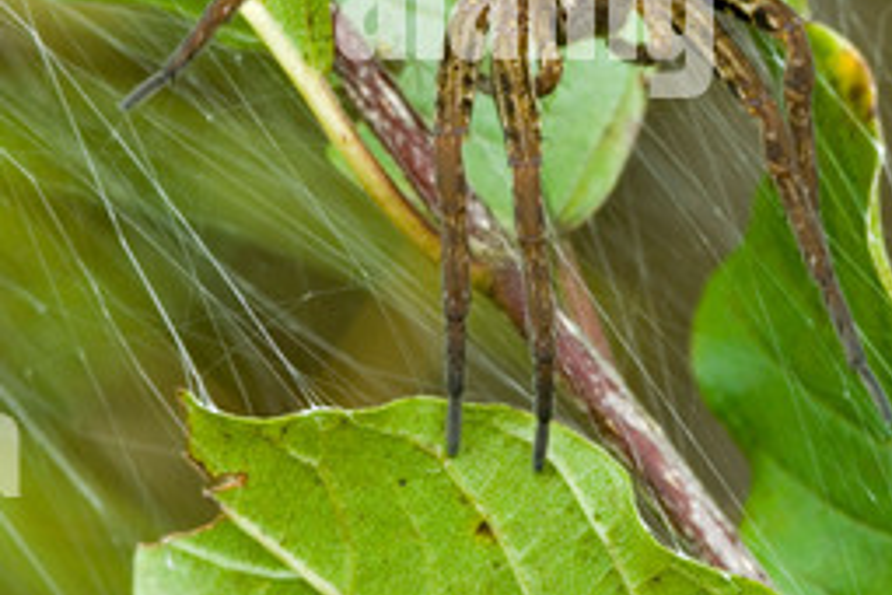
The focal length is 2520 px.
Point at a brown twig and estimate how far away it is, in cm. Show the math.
Location: (575, 320)
Edge pixels: (337, 12), (750, 579)
Size in the image = √((750 − 337)² + (579 − 12)²) = 701 px
Physical size ≈ 3.4 cm
Depth = focal length × physical size / size in the image = 2520 × 3.4 / 701 = 12.2 cm
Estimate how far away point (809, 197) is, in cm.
13.6
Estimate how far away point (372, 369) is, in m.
0.151
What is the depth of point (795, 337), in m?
0.133
